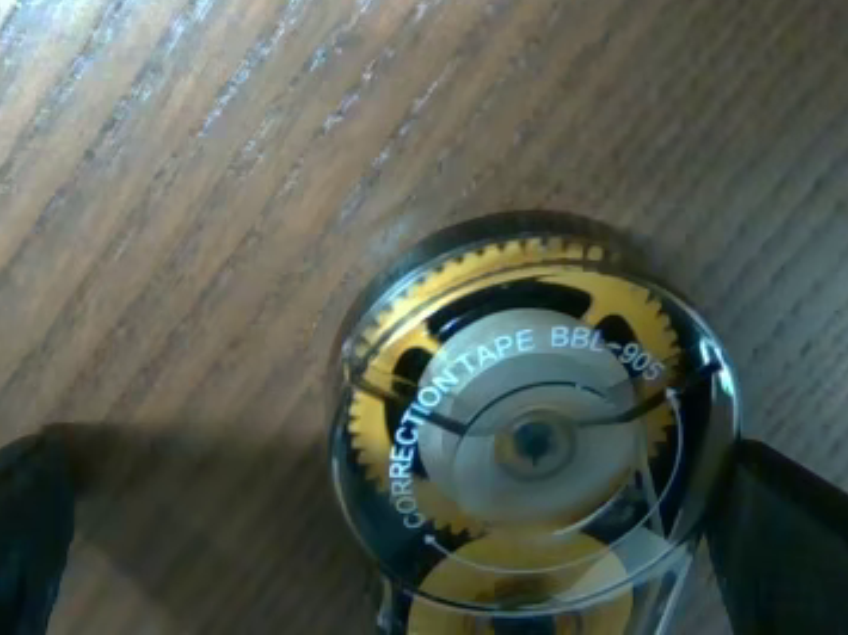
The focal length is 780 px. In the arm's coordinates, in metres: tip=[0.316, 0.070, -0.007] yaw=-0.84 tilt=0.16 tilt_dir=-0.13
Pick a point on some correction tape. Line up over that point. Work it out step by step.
Correction tape: at (536, 421)
Spot straight below the gripper: (377, 480)
Offset right in the picture: about 0.018 m
Offset up in the picture: about 0.009 m
Picture right, in the arm's axes = (cos(yaw), sin(yaw)) = (cos(-0.84), sin(-0.84)) = (0.667, -0.745)
Picture up, in the arm's axes = (-sin(yaw), cos(yaw)) = (0.745, 0.667)
Move = offset right * picture right + offset up * picture up = 0.018 * (0.667, -0.745) + 0.009 * (0.745, 0.667) = (0.019, -0.007) m
Goal = tip + move = (0.316, 0.070) + (0.019, -0.007) = (0.335, 0.063) m
Distance to move = sqrt(0.019^2 + (-0.007)^2) = 0.02025 m
Lined up before the move (within 0.02 m)? 0.02025 >= 0.02, so no
